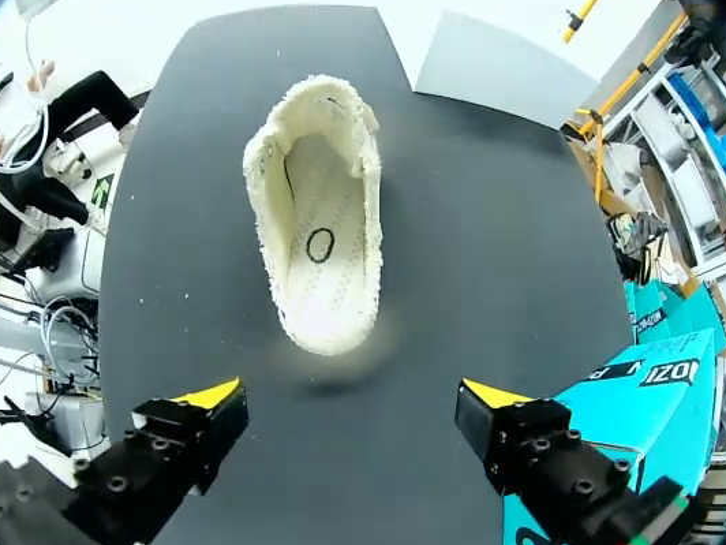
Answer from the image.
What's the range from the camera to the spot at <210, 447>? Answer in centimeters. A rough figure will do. 7 centimeters
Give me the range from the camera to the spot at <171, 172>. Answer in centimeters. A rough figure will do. 25 centimeters
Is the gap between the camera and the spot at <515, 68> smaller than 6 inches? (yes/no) no
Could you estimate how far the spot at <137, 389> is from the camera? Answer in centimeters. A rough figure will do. 18 centimeters
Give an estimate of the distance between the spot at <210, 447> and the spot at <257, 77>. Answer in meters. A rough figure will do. 0.42 meters
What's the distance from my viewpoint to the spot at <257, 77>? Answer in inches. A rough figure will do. 12 inches
